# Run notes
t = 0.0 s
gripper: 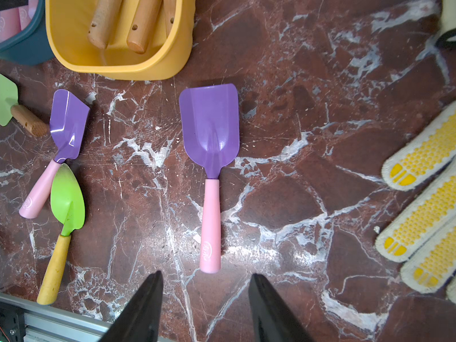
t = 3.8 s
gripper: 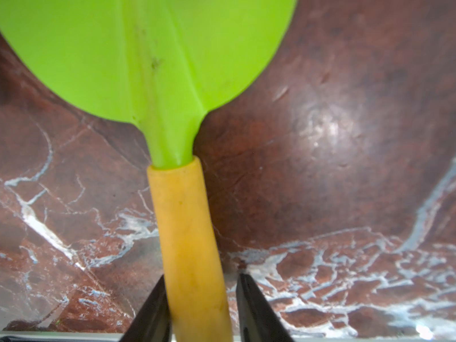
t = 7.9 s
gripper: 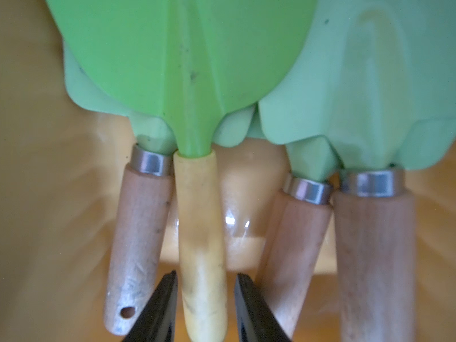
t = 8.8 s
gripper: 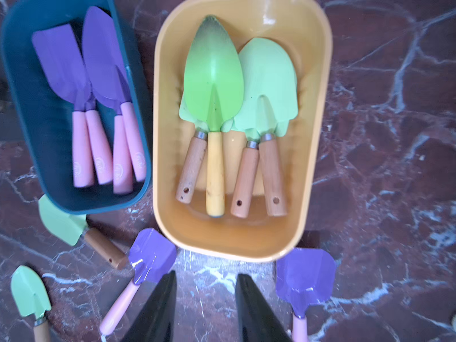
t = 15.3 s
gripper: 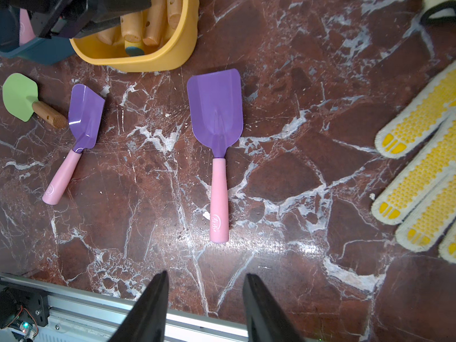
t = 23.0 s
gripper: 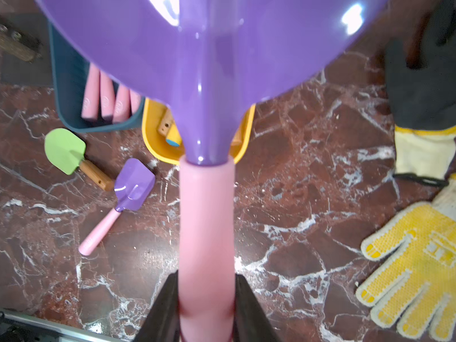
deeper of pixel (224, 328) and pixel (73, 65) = Pixel (73, 65)
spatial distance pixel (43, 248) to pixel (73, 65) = 36.2 centimeters
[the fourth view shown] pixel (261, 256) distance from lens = 21.6 centimeters
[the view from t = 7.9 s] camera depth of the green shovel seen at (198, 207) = 7.4 centimeters
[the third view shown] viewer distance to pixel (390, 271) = 7.2 centimeters
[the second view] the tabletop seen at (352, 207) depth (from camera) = 7.5 centimeters
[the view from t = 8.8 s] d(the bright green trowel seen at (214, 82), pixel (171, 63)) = 5.1 centimeters
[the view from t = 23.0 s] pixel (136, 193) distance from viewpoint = 34.7 centimeters
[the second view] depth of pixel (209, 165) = 6.9 centimeters
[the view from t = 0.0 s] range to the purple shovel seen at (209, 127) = 22.8 centimeters
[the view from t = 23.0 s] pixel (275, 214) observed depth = 34.2 centimeters
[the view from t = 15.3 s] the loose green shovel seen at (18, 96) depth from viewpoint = 32.1 centimeters
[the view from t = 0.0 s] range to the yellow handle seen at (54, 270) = 27.2 centimeters
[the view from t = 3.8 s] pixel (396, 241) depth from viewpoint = 8.2 centimeters
